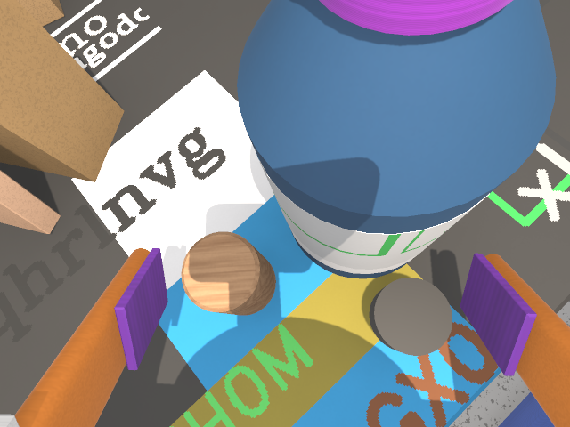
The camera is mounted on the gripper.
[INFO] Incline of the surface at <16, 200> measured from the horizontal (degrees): 90°
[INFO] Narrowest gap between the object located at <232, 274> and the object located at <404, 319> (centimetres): 3.7 cm
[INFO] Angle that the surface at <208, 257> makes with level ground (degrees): 0°
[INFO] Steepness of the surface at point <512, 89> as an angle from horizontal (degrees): 57°
